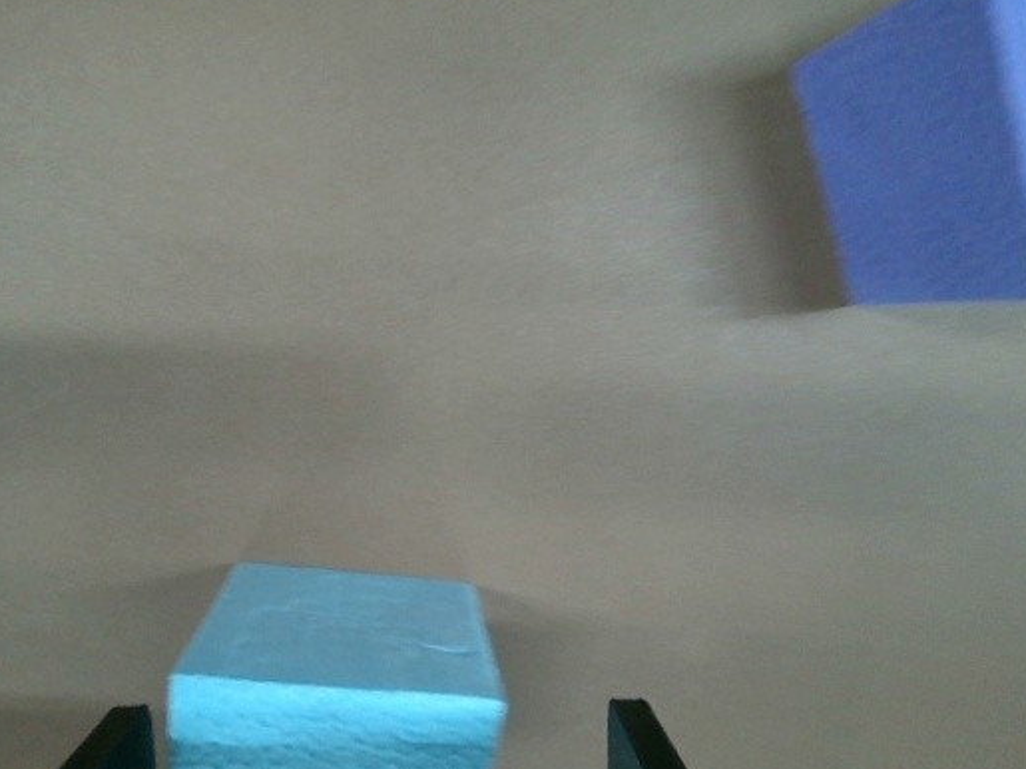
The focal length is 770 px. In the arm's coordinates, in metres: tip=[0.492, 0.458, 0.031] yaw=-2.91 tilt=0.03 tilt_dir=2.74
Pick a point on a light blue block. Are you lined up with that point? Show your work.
Light blue block: at (337, 706)
Where the gripper would land: (382, 716)
Error right in the image: about -0.005 m
Error up in the image: about 0.021 m
Image right, in the arm's axes = (cos(yaw), sin(yaw)) = (cos(-2.91), sin(-2.91)) = (-0.973, -0.230)
Image up, in the arm's axes = (-sin(yaw), cos(yaw)) = (0.230, -0.973)
Move = error right * image right + error up * image up = -0.005 * (-0.973, -0.230) + 0.021 * (0.230, -0.973) = (0.010, -0.019) m
Goal = tip + move = (0.492, 0.458) + (0.010, -0.019) = (0.502, 0.439) m
Length of the move = sqrt(0.010^2 + (-0.019)^2) = 0.021 m
Lined up (within 0.02 m)? 0.021 >= 0.02, so no
